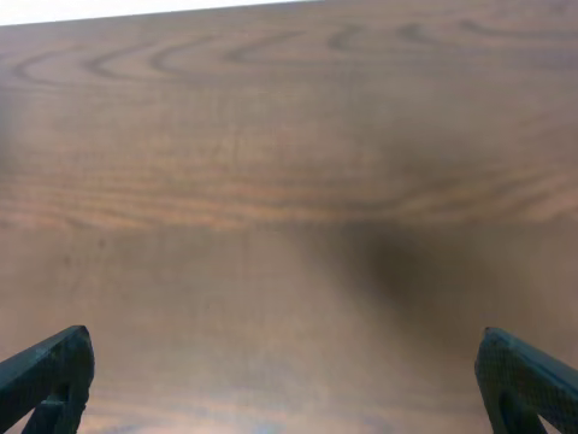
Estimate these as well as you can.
The spot at pixel <206, 342> is at a depth of 34cm.
The spot at pixel <25, 77> is at a depth of 52cm.
The spot at pixel <199, 274> is at a depth of 37cm.
